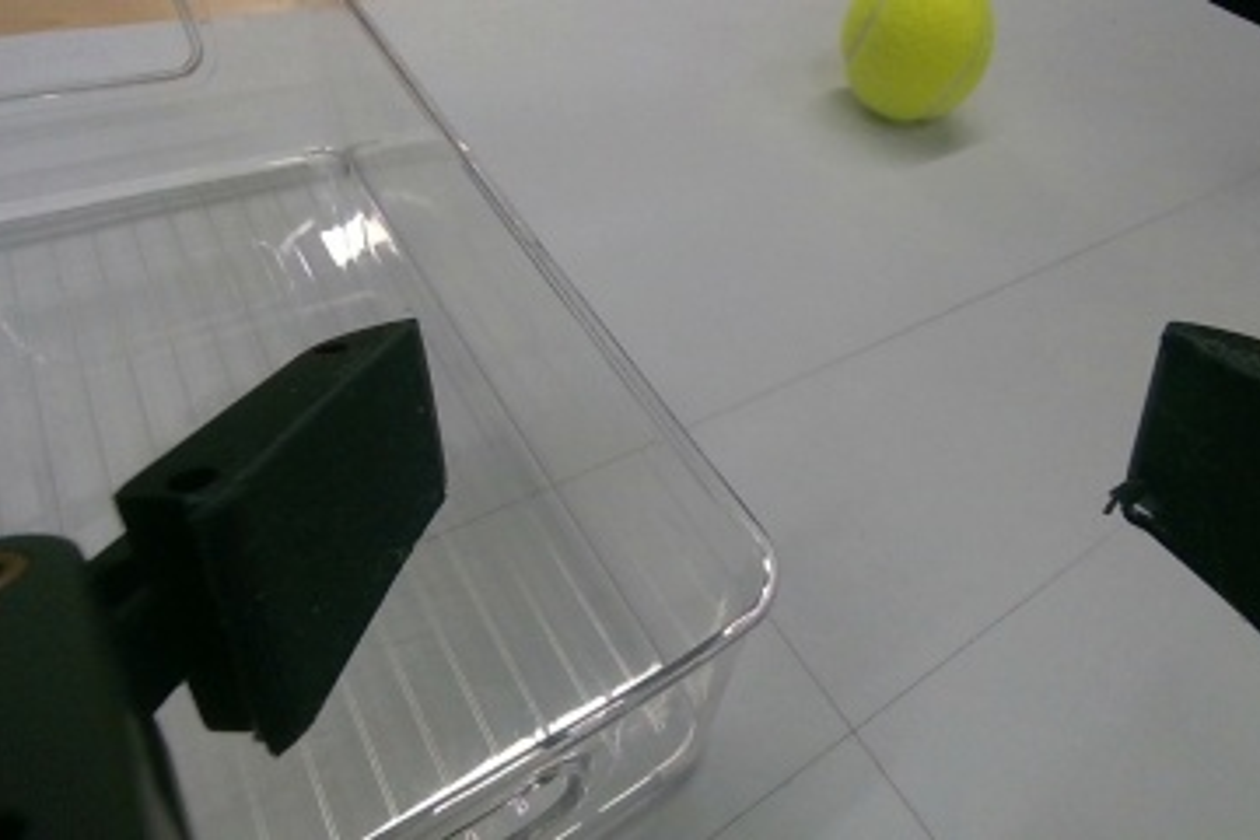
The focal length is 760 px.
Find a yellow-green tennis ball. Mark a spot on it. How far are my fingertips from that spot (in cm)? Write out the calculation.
Where the fingertips would meet: at (772, 387), depth ≈ 10.8 cm
Yellow-green tennis ball: at (915, 43), depth ≈ 31.3 cm
Ahead = object depth − fingertip depth = 31.3 − 10.8 = 20.5 cm
Right of the fingertips ≈ 6.8 cm
Down from the fingertips ≈ -15.1 cm
Total distance = √(ahead² + right² + down²) = √(20.5² + 6.8² + (-15.1)²) = 26.4 cm
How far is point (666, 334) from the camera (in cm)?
24.2
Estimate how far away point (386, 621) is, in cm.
16.8
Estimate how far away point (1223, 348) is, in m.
0.081
